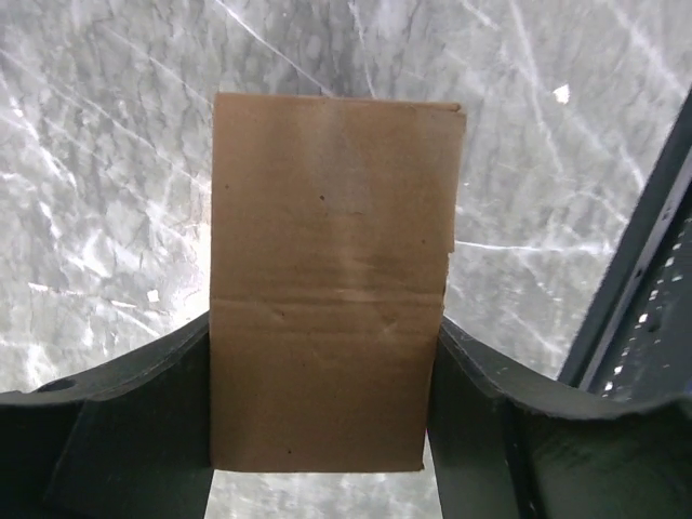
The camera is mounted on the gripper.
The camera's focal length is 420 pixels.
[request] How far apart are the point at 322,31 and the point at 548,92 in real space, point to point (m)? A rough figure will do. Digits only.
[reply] 0.12
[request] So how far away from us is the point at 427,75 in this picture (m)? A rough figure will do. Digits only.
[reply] 0.21
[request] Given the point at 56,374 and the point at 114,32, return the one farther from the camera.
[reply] point at 56,374
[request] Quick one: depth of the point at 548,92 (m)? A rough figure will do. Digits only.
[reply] 0.22
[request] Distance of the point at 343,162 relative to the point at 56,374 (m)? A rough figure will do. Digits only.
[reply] 0.22
